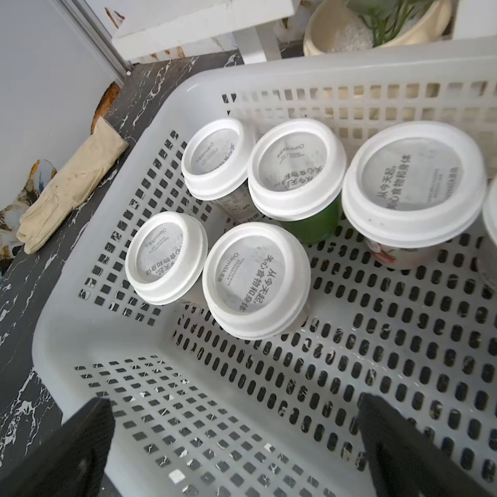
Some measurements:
(1) Where in the image can you see the white plastic basket?
Solution: [410, 56]
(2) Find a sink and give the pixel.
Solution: There isn't a sink in this view.
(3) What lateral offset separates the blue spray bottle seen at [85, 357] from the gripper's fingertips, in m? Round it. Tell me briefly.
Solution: I don't see a blue spray bottle.
